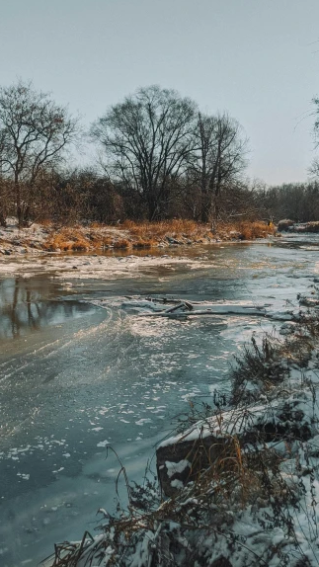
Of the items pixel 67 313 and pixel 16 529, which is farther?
pixel 67 313

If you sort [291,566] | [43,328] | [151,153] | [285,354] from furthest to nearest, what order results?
[151,153] > [43,328] > [285,354] > [291,566]

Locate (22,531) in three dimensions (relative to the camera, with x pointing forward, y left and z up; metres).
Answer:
(3.54, 0.95, -1.70)

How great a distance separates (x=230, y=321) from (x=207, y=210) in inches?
1263

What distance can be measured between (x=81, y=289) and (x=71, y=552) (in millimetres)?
10631

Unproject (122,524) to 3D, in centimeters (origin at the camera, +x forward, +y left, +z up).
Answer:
(297, 21, -137)

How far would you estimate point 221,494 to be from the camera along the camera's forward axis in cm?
306

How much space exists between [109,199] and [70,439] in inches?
1363

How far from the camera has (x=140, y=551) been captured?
109 inches

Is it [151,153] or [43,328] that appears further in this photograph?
[151,153]

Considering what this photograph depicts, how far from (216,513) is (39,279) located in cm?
1298

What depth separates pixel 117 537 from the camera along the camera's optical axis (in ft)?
9.56

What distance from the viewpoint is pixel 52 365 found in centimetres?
707

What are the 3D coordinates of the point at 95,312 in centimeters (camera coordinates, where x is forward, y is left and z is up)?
(1054, 138, -61)

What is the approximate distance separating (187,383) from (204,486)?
3286 millimetres

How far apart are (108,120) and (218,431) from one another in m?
41.3

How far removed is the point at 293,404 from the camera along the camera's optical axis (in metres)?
4.34

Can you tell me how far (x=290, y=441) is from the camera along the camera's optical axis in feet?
12.7

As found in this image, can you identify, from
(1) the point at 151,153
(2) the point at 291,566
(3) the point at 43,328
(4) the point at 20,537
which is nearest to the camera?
(2) the point at 291,566

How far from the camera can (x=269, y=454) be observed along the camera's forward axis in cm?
350

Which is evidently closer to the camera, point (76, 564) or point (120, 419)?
point (76, 564)

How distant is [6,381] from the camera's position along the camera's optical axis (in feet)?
20.9

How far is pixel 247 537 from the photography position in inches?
109
